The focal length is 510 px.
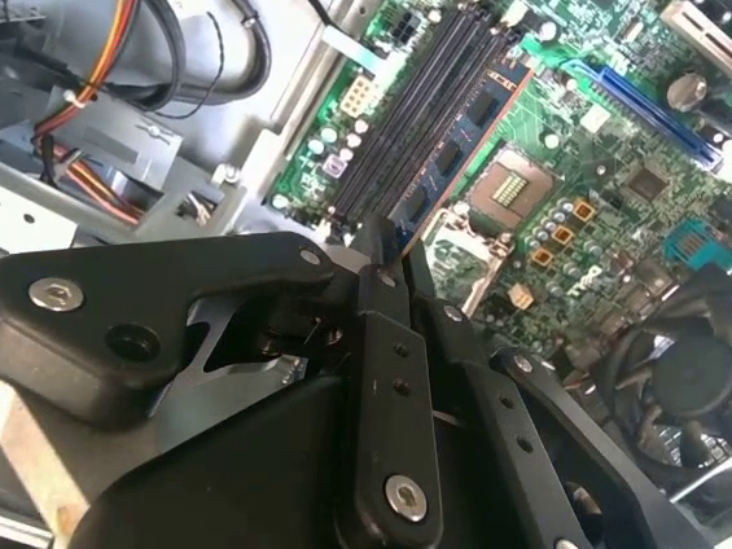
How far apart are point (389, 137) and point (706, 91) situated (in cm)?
17.2

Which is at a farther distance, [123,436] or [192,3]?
[192,3]

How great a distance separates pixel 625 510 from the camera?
0.084 metres

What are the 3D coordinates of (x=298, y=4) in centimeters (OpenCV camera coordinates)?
(-3.5, -14.2, 26.5)

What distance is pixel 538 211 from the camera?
12.10 inches

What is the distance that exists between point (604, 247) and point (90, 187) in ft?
1.012

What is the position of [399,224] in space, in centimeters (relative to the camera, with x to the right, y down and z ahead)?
(1.0, -1.5, 15.3)

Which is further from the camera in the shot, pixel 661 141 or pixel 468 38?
pixel 661 141

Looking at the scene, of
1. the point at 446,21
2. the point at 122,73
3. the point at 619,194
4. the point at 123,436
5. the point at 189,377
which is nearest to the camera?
the point at 123,436

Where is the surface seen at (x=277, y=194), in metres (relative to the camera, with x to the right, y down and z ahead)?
(-0.052, -0.047, 0.305)

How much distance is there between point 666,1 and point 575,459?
254 millimetres

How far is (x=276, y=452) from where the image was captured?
70 millimetres

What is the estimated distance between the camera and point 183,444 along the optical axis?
0.215 feet

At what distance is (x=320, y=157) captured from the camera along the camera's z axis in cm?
29.2

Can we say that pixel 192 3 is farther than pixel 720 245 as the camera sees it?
No

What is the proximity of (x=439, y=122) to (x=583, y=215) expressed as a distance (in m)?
0.105

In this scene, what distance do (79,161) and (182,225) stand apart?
77mm

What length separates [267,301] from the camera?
0.103m

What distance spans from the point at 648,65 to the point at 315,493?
28.7 centimetres

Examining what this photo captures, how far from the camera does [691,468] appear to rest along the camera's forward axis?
227mm

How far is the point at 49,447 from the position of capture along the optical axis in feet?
0.205

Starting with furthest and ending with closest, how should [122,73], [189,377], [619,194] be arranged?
[619,194]
[122,73]
[189,377]

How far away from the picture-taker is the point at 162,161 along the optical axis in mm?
250
